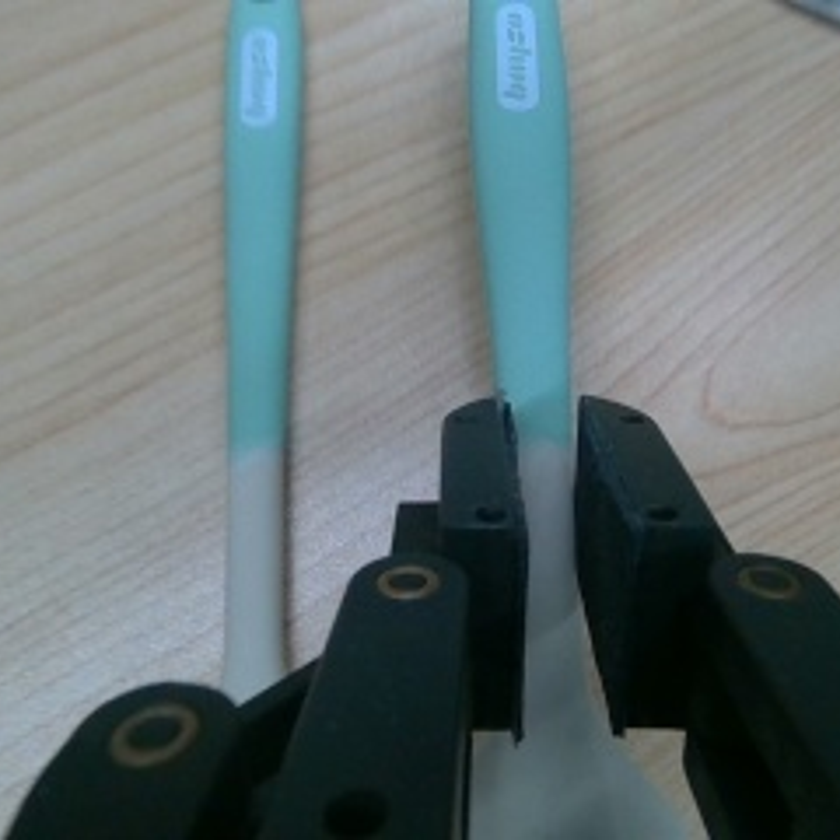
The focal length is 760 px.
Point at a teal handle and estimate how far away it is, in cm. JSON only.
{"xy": [519, 103], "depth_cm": 12.0}
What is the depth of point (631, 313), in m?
0.140
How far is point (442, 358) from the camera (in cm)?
13.5
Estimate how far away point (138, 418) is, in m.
0.129
